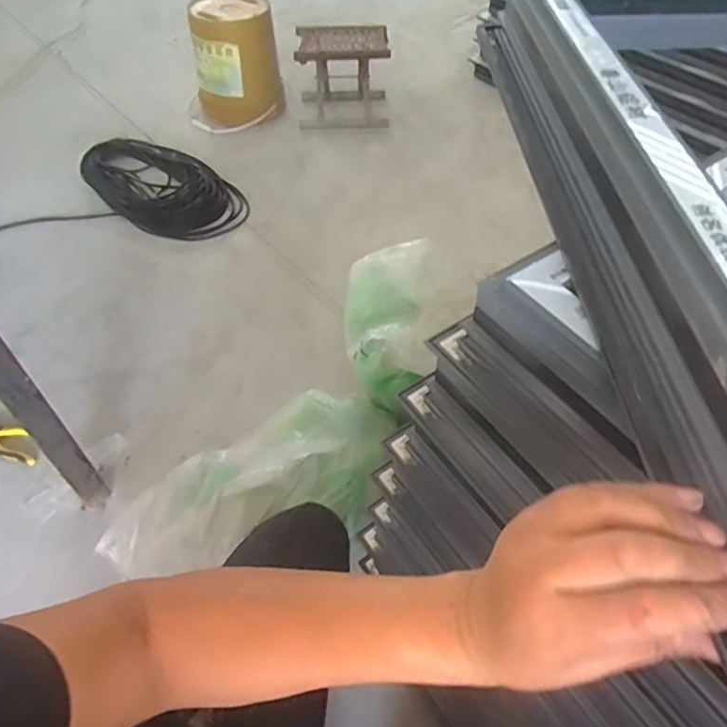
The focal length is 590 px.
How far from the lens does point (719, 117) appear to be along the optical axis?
0.67 m

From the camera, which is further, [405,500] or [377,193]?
[377,193]

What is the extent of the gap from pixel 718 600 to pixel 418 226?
59.51 inches

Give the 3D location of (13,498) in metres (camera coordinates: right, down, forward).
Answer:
(-0.635, 0.242, 1.102)

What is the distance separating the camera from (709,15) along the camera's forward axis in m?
0.58

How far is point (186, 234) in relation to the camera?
1.57m

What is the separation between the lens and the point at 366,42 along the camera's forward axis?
184.1 cm

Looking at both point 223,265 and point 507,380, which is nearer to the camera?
point 507,380

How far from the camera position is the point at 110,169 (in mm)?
1710

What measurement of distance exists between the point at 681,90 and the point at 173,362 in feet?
3.54

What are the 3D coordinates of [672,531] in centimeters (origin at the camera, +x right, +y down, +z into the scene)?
(13.4, 7.2, 25.6)

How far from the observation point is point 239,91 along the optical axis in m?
1.88

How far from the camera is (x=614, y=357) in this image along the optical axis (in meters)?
0.34

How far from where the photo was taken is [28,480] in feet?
3.68

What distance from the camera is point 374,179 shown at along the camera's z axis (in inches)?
68.40

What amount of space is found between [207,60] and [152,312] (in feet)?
2.95

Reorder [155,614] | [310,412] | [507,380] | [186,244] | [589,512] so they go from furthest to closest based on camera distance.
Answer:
[186,244]
[310,412]
[507,380]
[155,614]
[589,512]

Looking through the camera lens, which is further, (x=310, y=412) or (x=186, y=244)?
(x=186, y=244)

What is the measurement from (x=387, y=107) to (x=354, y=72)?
0.21 m

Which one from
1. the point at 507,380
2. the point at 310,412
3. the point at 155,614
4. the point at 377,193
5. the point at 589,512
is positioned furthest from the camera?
the point at 377,193

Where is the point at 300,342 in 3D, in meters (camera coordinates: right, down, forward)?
(-0.151, -0.053, 1.406)

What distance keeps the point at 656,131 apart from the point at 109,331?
4.058ft

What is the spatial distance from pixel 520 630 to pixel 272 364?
115.6cm
